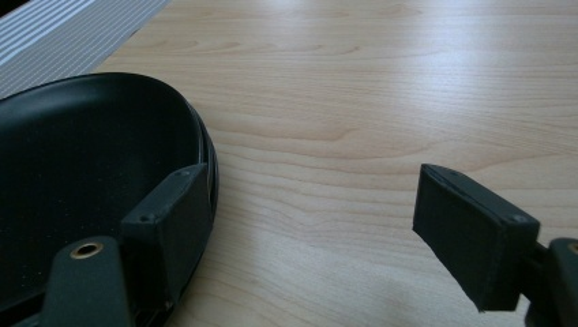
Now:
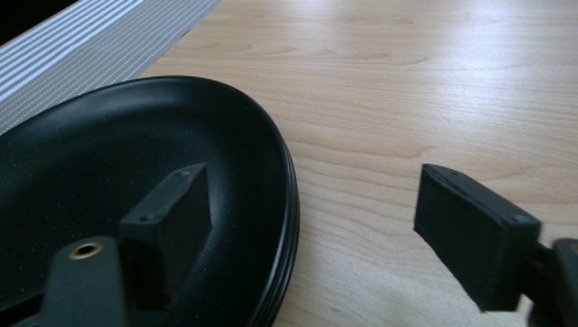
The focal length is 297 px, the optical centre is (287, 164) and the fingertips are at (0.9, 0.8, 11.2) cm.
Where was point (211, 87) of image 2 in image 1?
[144, 83]
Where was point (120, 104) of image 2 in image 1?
[55, 102]
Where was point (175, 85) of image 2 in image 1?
[109, 82]
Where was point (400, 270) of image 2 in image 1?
[314, 241]
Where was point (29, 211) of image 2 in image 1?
out of view
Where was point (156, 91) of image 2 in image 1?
[89, 89]
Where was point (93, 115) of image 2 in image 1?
[26, 113]
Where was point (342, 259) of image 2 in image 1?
[264, 236]
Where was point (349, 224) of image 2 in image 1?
[273, 203]
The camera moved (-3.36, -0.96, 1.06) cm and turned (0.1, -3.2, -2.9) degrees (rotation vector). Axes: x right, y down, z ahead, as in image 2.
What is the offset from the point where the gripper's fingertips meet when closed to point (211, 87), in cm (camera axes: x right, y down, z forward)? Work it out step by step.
Match in image 1: (144, 83)
Lens distortion: small
Corrected for the turn = (144, 83) rotated by (-0.1, 3.2, 2.9) degrees = (168, 79)
Parallax in x = 168 - 211 = -43 px
Pixels from centre = 168 - 287 = -119 px
Depth = (focal length * move right - pixels from centre * move ahead) / parallax = (297 * (-3.36) - (-119) * 1.06) / (-43) = (-997.92 - (-126.14)) / (-43) = -871.78 / (-43) = 20.3 cm
Right of the camera = (x - centre x) * depth / focal length = (211 - 287) * 20.3 / 297 = -5.2 cm
Down from the camera = (y - centre y) * depth / focal length = (87 - 164) * 20.3 / 297 = -5.3 cm
Offset = (right, down, depth) - fingertips = (-5.2, -5.3, 20.3) - (0.9, 0.8, 11.2) = (-6.1, -6.1, 9.1) cm
Between the fingers? no
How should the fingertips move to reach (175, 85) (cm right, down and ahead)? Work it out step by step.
Match in image 1: (109, 82)
Lens distortion: small
Corrected for the turn = (109, 82) rotated by (-0.1, 3.2, 2.9) degrees = (135, 77)
Parallax in x = 135 - 175 = -40 px
Pixels from centre = 135 - 287 = -152 px
Depth = (focal length * move right - pixels from centre * move ahead) / parallax = (297 * (-3.36) - (-152) * 1.06) / (-40) = (-997.92 - (-161.12)) / (-40) = -836.8 / (-40) = 20.9 cm
Right of the camera = (x - centre x) * depth / focal length = (175 - 287) * 20.9 / 297 = -7.9 cm
Down from the camera = (y - centre y) * depth / focal length = (85 - 164) * 20.9 / 297 = -5.6 cm
Offset = (right, down, depth) - fingertips = (-7.9, -5.6, 20.9) - (0.9, 0.8, 11.2) = (-8.8, -6.4, 9.7) cm
Between the fingers? no
